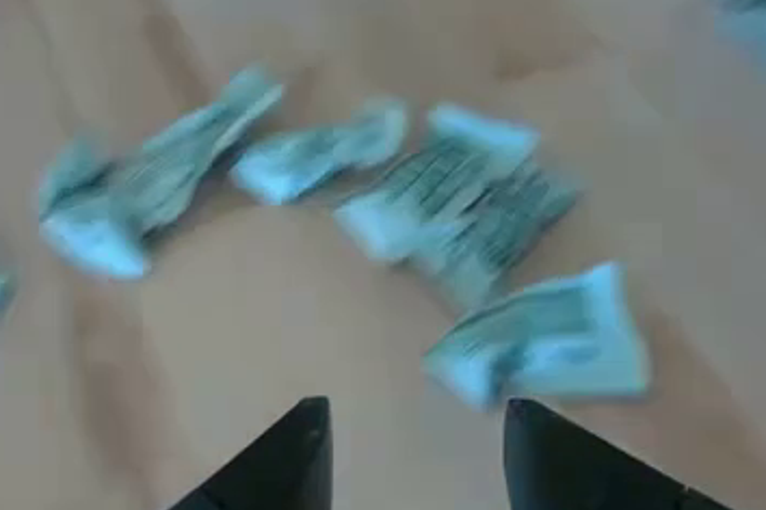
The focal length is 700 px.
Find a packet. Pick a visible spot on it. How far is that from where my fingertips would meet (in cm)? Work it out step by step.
Where the fingertips would meet: at (422, 430), depth ≈ 11.0 cm
Packet: at (291, 163), depth ≈ 20.5 cm
Ahead = object depth - fingertip depth = 20.5 - 11.0 = 9.5 cm
Right of the fingertips ≈ -2.9 cm
Down from the fingertips ≈ -6.1 cm
Straight-line distance = √(ahead² + right² + down²) = √(9.5² + (-2.9)² + (-6.1)²) = 11.7 cm
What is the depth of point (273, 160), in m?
0.206
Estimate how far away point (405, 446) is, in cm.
17.4
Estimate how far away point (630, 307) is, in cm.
19.2
